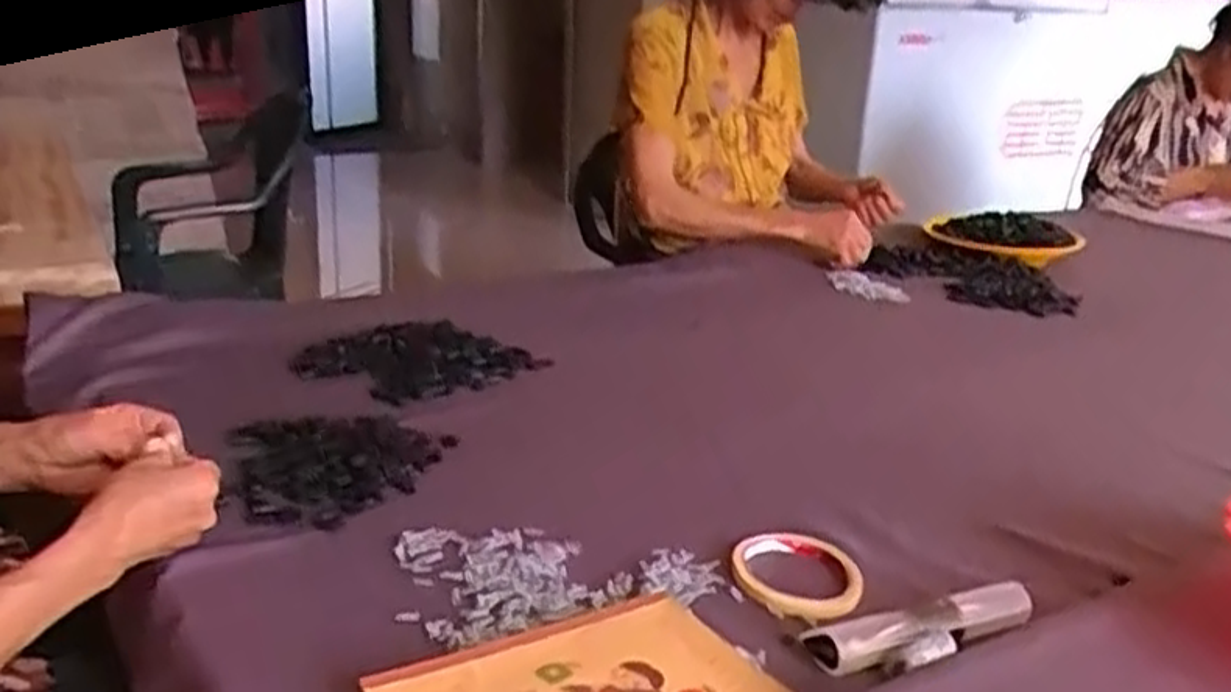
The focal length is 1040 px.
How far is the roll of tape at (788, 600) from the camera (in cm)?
75.1
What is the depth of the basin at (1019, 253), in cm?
169.2
